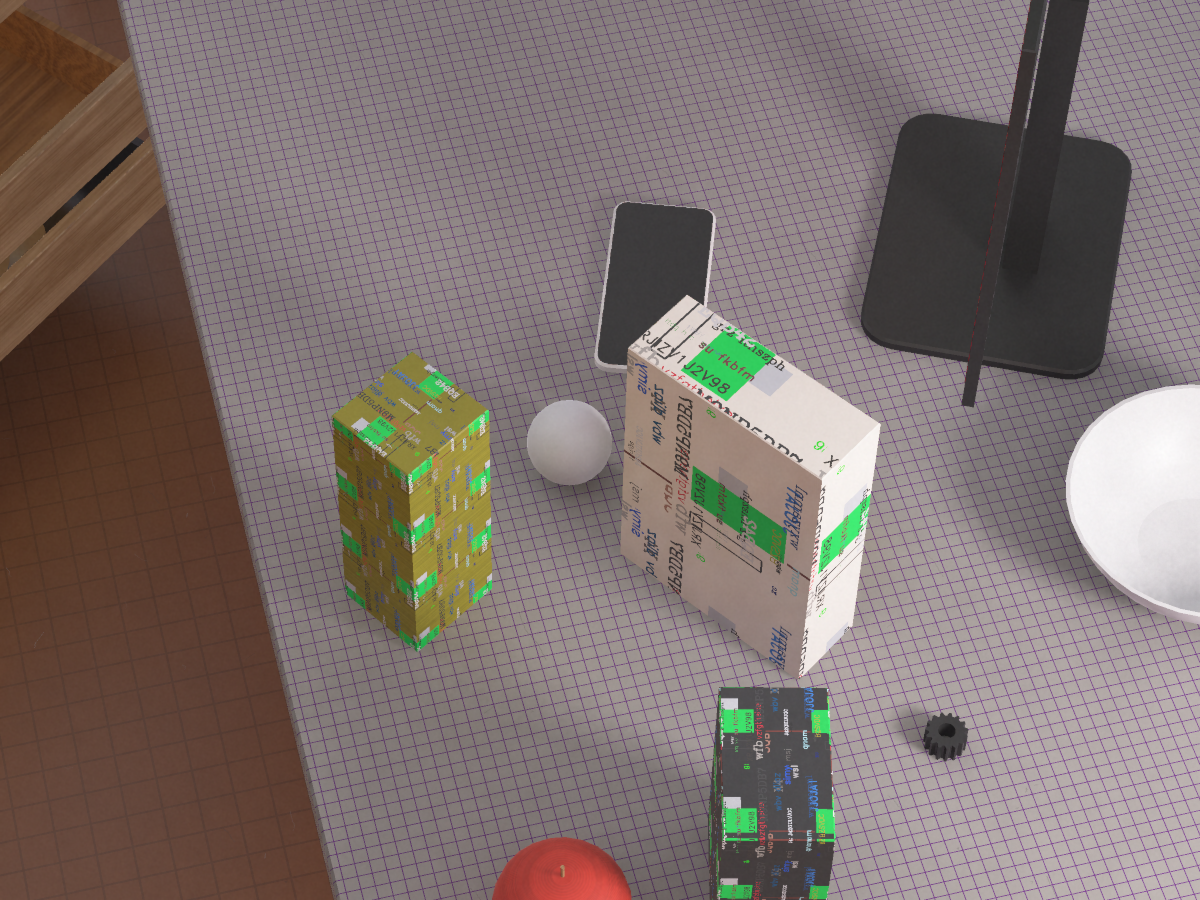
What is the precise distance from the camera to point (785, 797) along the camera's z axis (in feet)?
6.21

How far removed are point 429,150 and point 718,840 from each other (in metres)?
0.67

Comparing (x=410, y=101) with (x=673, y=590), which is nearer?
(x=673, y=590)

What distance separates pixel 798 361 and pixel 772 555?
269 mm

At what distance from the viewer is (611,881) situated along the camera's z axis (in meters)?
1.96

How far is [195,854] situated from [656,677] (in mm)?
740

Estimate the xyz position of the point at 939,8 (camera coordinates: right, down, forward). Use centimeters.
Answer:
(25.6, -33.3, 248.5)

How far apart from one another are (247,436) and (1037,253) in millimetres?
562

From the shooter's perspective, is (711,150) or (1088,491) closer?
(1088,491)

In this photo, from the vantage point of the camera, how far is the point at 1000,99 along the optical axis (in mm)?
2430

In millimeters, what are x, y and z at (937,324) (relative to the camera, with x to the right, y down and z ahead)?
(234, -87, 2289)

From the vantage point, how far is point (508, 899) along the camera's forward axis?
1952 millimetres

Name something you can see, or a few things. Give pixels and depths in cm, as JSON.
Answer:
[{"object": "gear", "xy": [942, 743], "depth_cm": 208.0}, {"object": "box", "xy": [771, 795], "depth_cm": 189.3}]

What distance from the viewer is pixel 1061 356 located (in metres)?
2.27

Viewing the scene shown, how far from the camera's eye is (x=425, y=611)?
2105 millimetres

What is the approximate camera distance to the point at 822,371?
89.58 inches

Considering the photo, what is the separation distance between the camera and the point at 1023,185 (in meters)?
2.25

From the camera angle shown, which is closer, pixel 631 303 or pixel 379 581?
pixel 379 581
